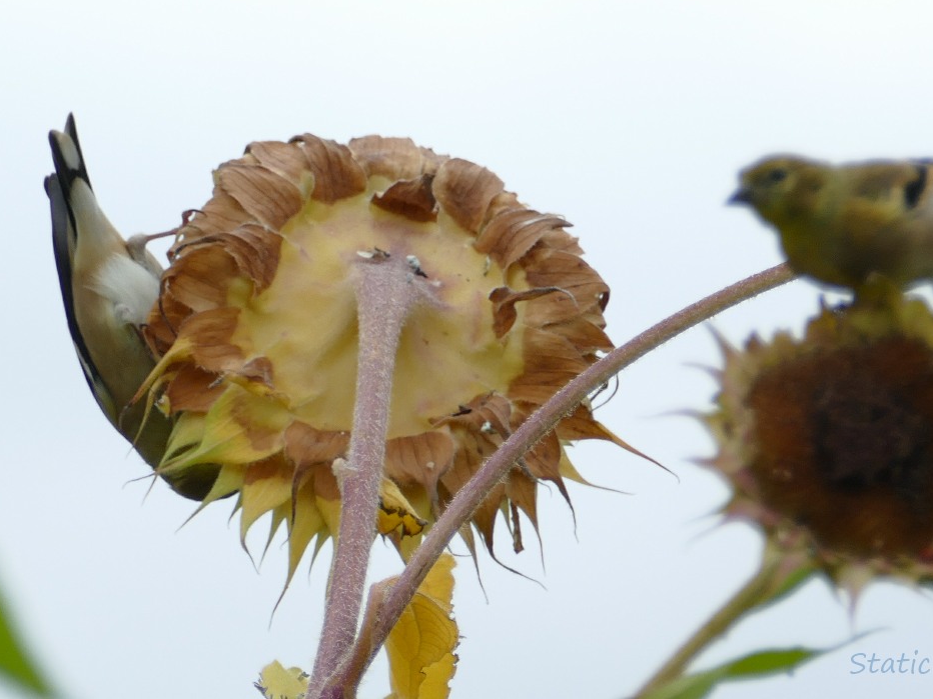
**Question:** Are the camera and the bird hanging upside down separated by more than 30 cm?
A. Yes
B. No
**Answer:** A

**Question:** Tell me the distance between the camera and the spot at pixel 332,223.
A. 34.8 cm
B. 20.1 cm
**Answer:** A

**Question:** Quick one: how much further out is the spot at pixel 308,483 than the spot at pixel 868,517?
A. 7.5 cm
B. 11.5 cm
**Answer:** B

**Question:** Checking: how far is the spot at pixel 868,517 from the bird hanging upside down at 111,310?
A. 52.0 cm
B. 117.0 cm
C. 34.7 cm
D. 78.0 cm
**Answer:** C

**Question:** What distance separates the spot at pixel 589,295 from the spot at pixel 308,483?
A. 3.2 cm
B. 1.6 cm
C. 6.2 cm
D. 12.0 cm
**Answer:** C

